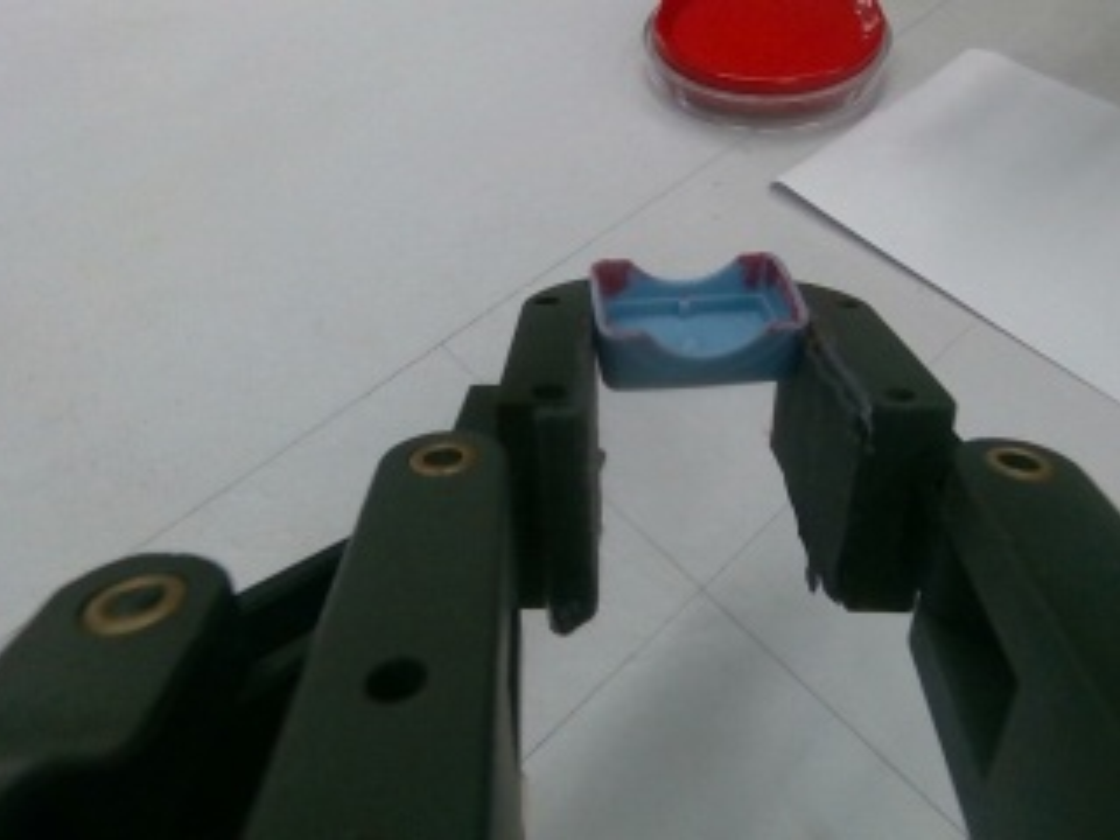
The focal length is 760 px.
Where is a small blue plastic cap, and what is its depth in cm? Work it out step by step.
Position in the image: (698, 327)
Edges: (595, 326), (808, 316)
Size in the image = sqrt((808 - 595)^2 + (326 - 316)^2) = 213 px
Real size: about 2.4 cm
Depth = focal length * real size / size in the image = 760 * 2.4 / 213 = 8.6 cm
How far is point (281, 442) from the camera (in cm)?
17.9
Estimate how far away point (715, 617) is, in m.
0.151
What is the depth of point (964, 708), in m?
0.071
